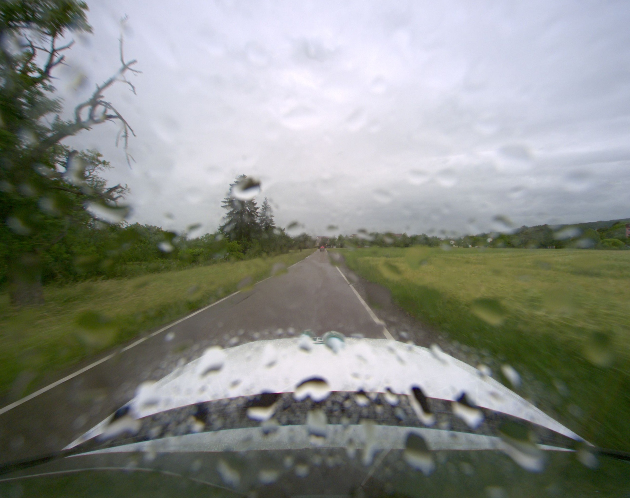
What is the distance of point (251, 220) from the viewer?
52443 mm

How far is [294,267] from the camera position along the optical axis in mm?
20908

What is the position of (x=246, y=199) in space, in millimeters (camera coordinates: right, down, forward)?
(-17017, -10942, 54707)

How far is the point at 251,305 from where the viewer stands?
6.64m

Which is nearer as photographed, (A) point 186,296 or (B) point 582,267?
(A) point 186,296

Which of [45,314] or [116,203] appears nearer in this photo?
[45,314]

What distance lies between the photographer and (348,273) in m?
13.9

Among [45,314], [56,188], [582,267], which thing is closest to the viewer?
[45,314]

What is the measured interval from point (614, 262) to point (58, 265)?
2096 cm

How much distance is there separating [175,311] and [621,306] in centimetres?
831

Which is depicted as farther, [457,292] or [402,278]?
[402,278]

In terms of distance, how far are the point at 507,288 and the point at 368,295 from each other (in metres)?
3.62

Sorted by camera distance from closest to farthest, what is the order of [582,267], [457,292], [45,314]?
[457,292] < [45,314] < [582,267]

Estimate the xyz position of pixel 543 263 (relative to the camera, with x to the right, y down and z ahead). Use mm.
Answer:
(10138, 718, 10647)

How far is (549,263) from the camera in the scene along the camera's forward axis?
1053 cm

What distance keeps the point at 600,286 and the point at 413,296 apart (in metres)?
4.06

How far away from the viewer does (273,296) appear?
7.88m

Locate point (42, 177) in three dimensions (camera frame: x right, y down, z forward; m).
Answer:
(-7.76, -1.93, 6.61)

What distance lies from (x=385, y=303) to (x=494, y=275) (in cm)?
360

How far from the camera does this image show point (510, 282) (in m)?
5.62

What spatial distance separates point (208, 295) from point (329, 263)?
53.9 ft

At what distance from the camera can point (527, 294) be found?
3675 millimetres

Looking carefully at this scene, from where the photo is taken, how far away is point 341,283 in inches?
401
